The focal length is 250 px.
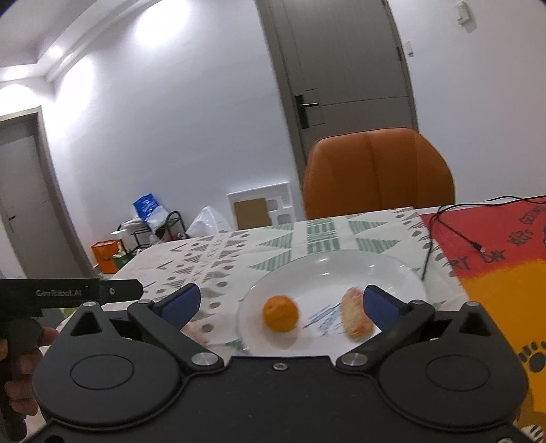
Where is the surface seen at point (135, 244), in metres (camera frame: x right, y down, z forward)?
(-1.352, 0.180, 2.110)

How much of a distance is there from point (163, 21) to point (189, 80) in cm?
64.7

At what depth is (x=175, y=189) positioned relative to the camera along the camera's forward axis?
6.251 ft

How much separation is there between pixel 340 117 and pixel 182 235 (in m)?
1.512

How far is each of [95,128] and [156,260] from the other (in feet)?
6.918

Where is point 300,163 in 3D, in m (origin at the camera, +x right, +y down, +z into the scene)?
(0.135, -0.421, 1.688)

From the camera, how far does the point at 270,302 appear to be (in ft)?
0.897

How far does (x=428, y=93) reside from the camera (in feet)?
3.787

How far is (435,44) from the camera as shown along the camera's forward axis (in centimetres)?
84.5

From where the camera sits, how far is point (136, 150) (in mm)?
1807

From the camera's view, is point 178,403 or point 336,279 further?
point 336,279

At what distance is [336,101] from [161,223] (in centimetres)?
155.8

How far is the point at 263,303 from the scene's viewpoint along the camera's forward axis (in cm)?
29.9

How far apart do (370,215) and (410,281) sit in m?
0.277

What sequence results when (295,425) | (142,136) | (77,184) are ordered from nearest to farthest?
(295,425), (142,136), (77,184)

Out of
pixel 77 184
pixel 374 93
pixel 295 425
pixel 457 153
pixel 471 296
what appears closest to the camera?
pixel 295 425

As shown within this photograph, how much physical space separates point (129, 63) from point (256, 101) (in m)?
1.192

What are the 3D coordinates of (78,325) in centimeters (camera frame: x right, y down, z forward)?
(-6.9, 3.4, 6.1)

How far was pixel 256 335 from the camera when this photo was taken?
0.252m

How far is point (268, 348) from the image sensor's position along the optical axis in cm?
23.9

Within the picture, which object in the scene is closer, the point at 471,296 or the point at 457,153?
the point at 471,296

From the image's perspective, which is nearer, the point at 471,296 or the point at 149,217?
the point at 471,296

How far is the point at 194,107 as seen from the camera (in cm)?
162.5
